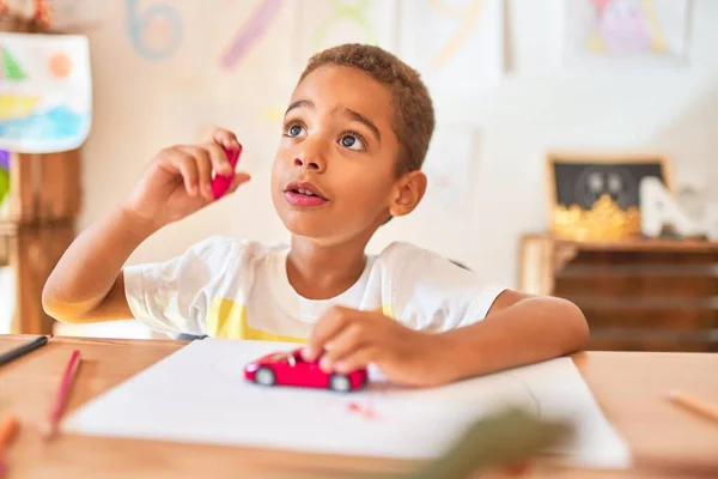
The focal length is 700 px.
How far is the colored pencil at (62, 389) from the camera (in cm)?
43.2
